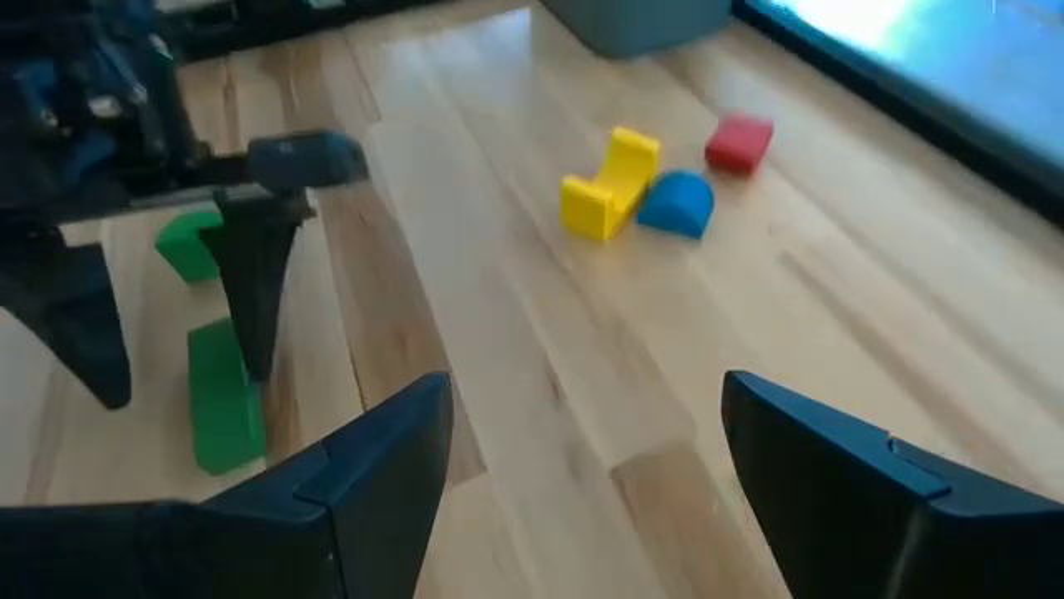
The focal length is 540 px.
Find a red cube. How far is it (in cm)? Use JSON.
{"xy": [740, 140], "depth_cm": 31.7}
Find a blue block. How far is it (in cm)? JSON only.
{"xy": [677, 200], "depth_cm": 28.8}
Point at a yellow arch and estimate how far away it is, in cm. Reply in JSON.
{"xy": [610, 180], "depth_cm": 31.2}
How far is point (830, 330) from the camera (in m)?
0.255
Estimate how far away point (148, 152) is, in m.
0.189
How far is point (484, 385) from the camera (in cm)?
24.8
